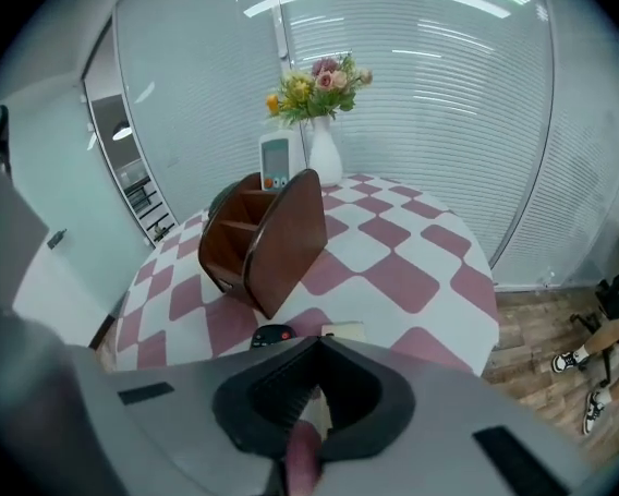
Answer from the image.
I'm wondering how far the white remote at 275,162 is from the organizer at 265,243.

11.4 cm

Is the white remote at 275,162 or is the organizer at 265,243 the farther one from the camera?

the white remote

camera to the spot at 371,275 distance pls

20.4 cm

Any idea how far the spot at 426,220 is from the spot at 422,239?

6.9 cm

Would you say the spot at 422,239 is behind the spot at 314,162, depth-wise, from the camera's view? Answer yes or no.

no

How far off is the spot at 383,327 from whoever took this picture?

14.8 cm

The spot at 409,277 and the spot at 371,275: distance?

5.1 cm

